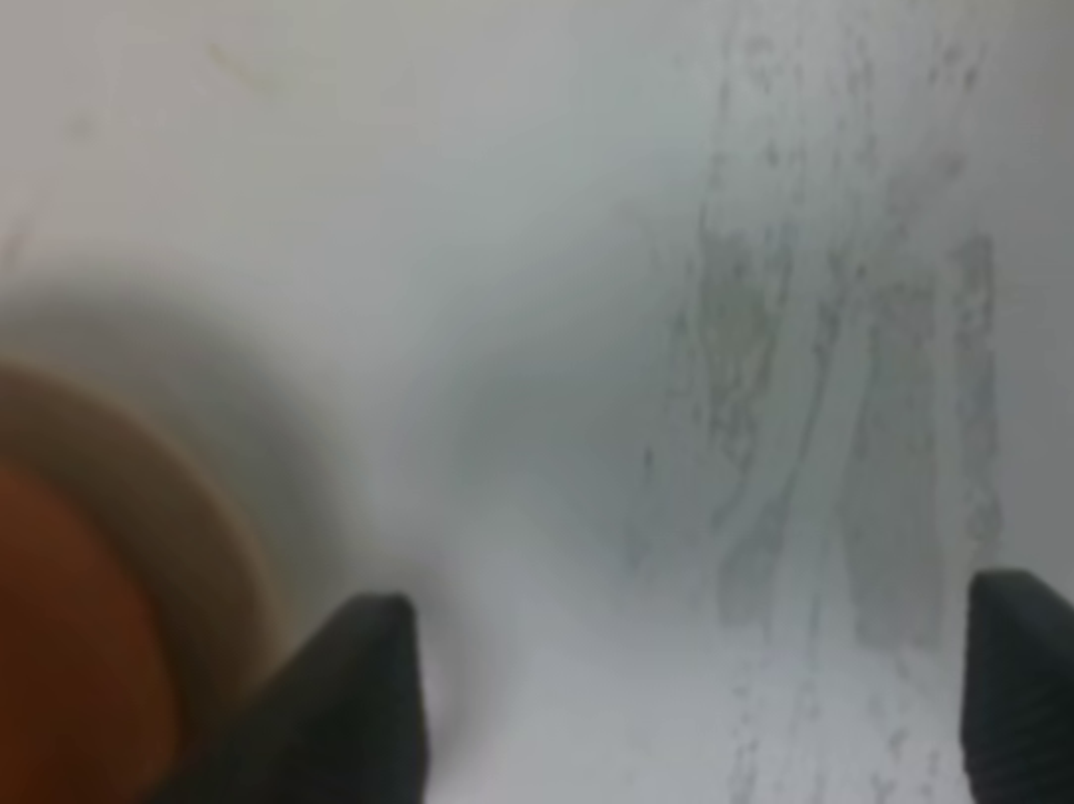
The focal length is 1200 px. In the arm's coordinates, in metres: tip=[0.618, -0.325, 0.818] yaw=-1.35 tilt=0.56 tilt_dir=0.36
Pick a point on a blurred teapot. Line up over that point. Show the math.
Blurred teapot: pixel (50, 646)
Where the gripper would land: (675, 596)
Offset right in the image ≈ -0.082 m
Offset up in the image ≈ -0.005 m
Image right, in the arm's axes = (cos(yaw), sin(yaw)) = (cos(-1.35), sin(-1.35)) = (0.219, -0.976)
Image up, in the arm's axes = (-sin(yaw), cos(yaw)) = (0.976, 0.219)
Move = offset right × image right + offset up × image up = -0.082 × (0.219, -0.976) + (-0.005) × (0.976, 0.219) = (-0.023, 0.079) m
Target = tip + move = (0.618, -0.325) + (-0.023, 0.079) = (0.595, -0.246) m
Distance to move = √((-0.023)² + 0.079²) = 0.082 m
Already lined up (within 0.02 m)? 0.082 ≥ 0.02, so no
